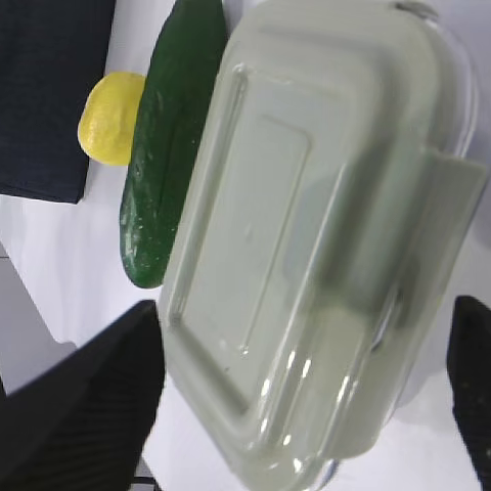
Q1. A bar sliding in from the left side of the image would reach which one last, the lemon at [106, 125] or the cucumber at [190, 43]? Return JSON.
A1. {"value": "the cucumber"}

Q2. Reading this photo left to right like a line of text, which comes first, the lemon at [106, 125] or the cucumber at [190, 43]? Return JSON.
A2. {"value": "the lemon"}

